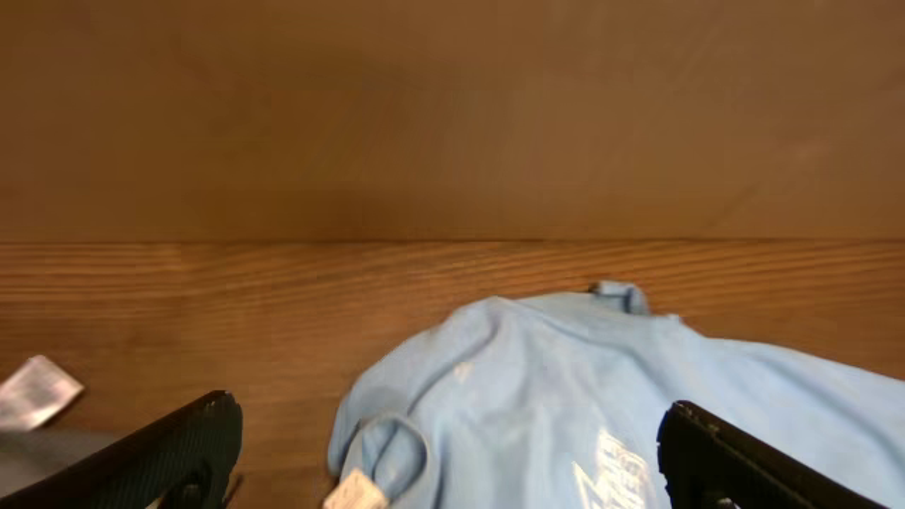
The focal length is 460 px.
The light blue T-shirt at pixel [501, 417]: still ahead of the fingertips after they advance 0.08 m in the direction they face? yes
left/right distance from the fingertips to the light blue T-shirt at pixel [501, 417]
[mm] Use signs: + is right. 34
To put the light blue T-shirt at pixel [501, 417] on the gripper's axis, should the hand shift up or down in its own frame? down
